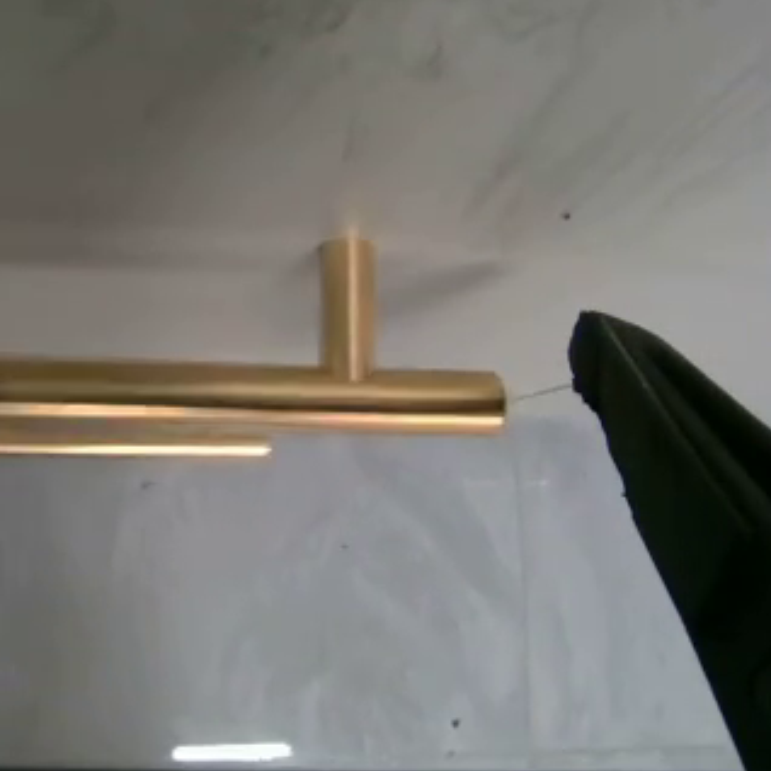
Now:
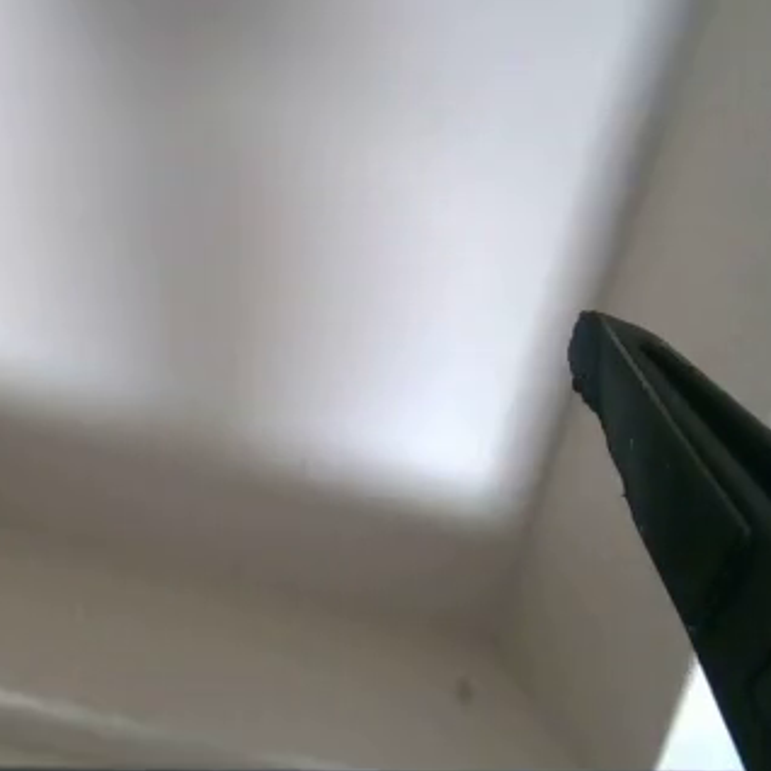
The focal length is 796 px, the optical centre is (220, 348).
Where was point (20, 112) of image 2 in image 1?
out of view
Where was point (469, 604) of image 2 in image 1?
out of view
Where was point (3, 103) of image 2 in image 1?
out of view
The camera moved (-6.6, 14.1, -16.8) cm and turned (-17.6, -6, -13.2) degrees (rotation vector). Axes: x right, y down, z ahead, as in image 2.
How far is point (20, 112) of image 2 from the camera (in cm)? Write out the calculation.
Match in image 1: out of view, so can't triangulate
Estimated depth: about 35.0 cm
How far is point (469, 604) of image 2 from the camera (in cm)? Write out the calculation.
Match in image 1: out of view, so can't triangulate
Estimated depth: about 37.3 cm
